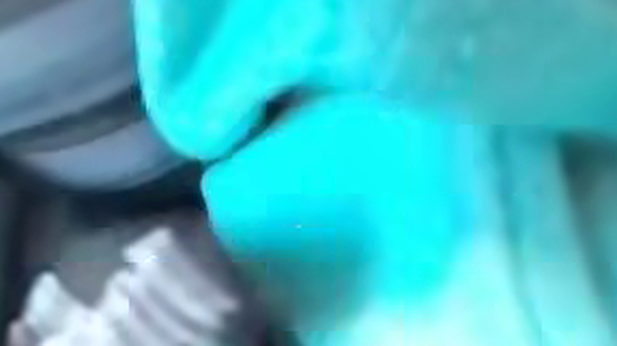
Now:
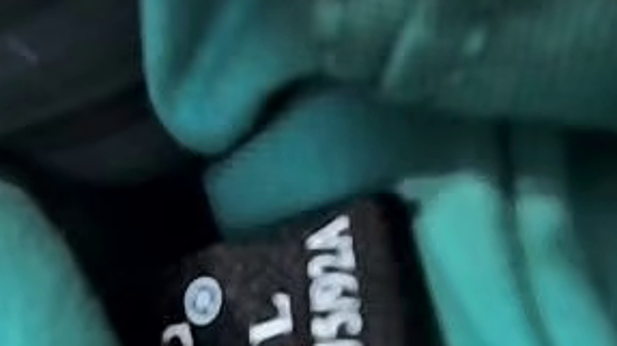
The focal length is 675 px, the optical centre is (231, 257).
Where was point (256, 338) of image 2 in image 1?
out of view
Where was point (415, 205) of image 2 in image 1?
moved
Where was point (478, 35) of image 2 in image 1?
moved
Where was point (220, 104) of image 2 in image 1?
moved
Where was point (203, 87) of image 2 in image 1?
moved
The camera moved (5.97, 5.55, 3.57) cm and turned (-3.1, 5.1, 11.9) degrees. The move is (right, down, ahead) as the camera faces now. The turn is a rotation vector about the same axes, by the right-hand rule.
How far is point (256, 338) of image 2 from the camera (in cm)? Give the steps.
Match in image 1: out of view, so can't triangulate
Estimated depth ≈ 7.4 cm
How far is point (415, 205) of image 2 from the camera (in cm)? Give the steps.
Match in image 1: it moved, so can't triangulate
Estimated depth ≈ 7.2 cm
